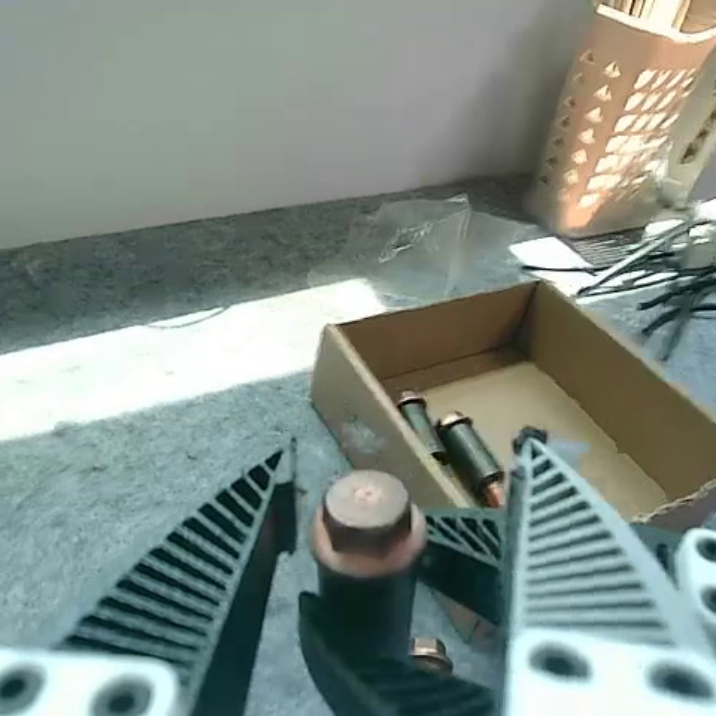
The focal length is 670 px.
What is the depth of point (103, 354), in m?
0.376
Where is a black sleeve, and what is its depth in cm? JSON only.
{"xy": [370, 597], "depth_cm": 11.8}
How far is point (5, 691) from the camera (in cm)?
7.1
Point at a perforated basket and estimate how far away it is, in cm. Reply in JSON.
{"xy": [630, 105], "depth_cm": 49.6}
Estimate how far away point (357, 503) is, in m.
0.119
